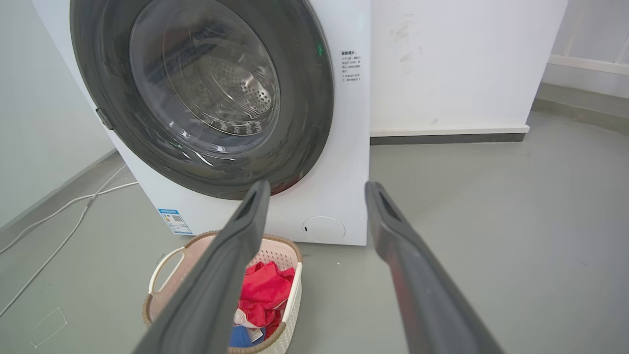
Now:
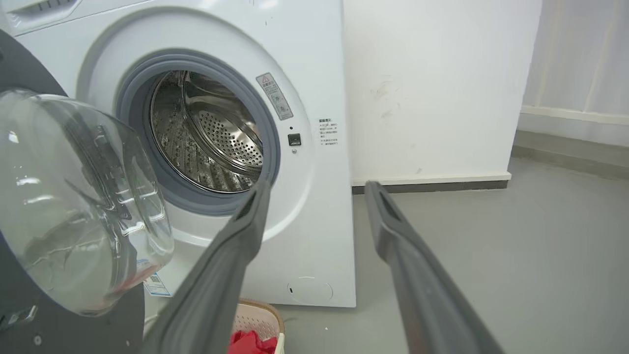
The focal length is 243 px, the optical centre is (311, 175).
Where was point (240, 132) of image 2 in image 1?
[251, 78]
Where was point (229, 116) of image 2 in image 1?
[240, 60]
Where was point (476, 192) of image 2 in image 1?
[491, 145]
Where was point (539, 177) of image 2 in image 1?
[558, 132]
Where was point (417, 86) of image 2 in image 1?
[441, 27]
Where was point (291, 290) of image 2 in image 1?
[305, 228]
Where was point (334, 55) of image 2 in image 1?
out of view
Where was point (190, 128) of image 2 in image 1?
[200, 73]
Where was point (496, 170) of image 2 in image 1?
[513, 123]
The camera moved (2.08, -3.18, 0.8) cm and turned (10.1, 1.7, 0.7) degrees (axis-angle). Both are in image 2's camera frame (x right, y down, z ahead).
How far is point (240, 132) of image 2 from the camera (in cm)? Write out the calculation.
Same point in image 1: (251, 78)
Lens distortion: small
Without the rotation = (251, 78) rotated by (-10.1, -1.7, -0.7) degrees = (246, 125)
Shift in y = 125 - 132 = -7 px, too small to triangulate
Depth ≈ 85.7 cm
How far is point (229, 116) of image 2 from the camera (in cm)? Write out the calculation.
Same point in image 1: (240, 60)
Lens distortion: small
Without the rotation = (240, 60) rotated by (-10.1, -1.7, -0.7) degrees = (236, 109)
Shift in x = 236 - 229 = 7 px, too small to triangulate
Depth ≈ 83.2 cm
